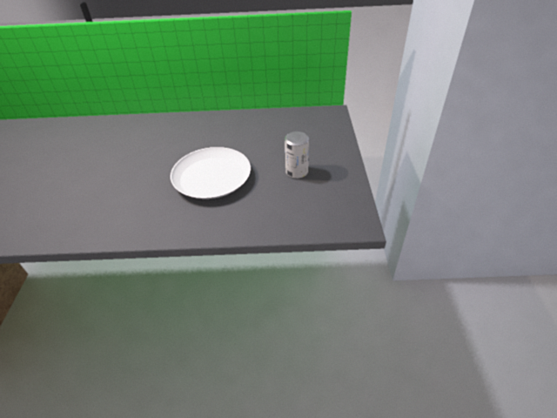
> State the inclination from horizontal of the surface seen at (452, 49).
90 degrees
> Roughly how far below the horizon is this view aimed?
44 degrees
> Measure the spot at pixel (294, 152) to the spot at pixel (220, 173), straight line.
236 millimetres
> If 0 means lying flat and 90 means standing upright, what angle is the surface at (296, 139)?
2 degrees
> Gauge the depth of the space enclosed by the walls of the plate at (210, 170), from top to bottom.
23 millimetres
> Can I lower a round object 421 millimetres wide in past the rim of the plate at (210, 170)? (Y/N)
N
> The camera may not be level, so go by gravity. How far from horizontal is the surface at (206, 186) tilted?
0 degrees
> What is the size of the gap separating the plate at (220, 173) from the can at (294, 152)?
103 millimetres
